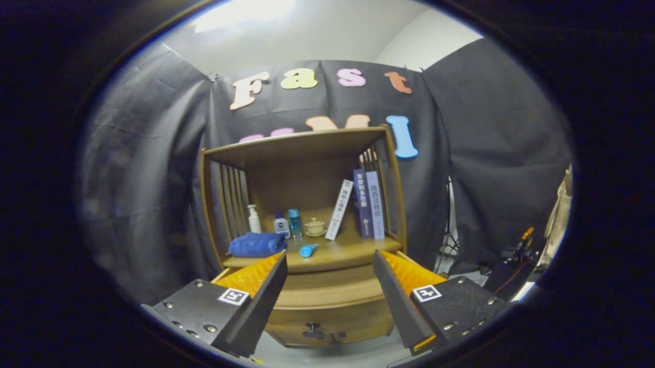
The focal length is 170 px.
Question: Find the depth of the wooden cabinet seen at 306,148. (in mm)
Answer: 548 millimetres.

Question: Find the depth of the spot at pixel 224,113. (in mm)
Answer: 840 millimetres.

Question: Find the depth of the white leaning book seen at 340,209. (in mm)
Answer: 592 millimetres.

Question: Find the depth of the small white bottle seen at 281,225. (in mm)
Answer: 660 millimetres.

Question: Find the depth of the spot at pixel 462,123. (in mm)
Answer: 846 millimetres.

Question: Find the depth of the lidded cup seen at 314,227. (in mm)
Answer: 637 millimetres.

